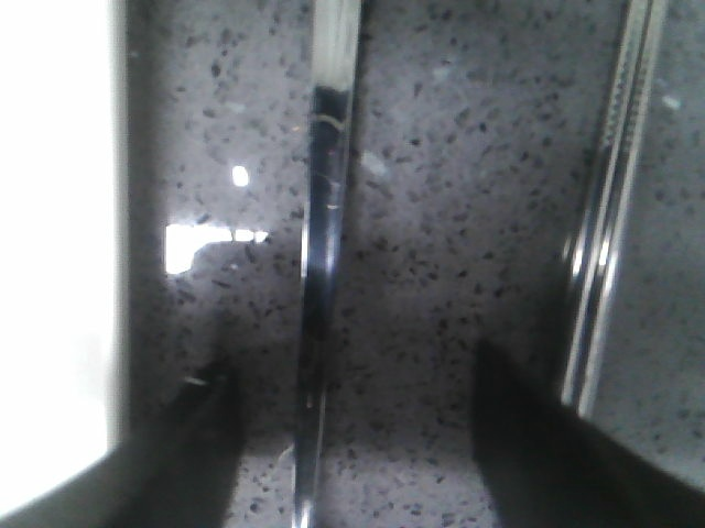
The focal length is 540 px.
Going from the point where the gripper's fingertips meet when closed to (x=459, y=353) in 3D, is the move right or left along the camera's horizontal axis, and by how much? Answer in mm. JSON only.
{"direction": "right", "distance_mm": 23}

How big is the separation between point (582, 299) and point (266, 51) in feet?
0.285

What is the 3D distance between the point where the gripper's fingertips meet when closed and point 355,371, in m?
0.010

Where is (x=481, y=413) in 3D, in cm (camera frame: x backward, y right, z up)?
(-9.1, 2.2, -2.7)

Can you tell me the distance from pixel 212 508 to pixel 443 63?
0.295ft

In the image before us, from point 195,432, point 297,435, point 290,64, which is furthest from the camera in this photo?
point 297,435

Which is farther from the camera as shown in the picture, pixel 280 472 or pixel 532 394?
pixel 280 472

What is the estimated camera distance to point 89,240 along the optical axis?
113mm

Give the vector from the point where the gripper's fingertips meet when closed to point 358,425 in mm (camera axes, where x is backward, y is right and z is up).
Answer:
(-12, -1, -9)

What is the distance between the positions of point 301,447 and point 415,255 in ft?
0.176

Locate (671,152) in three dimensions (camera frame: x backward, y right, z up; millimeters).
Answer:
(-116, 69, 21)

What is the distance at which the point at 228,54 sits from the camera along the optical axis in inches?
4.23

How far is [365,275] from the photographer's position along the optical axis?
120 mm

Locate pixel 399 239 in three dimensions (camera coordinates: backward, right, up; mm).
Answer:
(-118, 11, 3)

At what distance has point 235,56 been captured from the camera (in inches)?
4.24

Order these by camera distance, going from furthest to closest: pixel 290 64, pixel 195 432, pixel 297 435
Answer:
1. pixel 297 435
2. pixel 290 64
3. pixel 195 432

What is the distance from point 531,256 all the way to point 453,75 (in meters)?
0.043

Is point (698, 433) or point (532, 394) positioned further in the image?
point (698, 433)

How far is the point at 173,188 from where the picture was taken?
113mm

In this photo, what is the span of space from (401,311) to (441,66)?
5.3 cm

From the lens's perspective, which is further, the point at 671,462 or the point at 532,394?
the point at 671,462

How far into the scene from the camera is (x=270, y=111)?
0.111 metres

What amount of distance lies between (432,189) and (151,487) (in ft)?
0.251

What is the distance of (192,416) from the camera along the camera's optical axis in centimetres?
9.0

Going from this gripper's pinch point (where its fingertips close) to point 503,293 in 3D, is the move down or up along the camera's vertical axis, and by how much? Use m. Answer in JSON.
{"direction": "up", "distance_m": 0.022}

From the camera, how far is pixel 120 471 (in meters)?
0.075

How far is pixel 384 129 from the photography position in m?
0.113
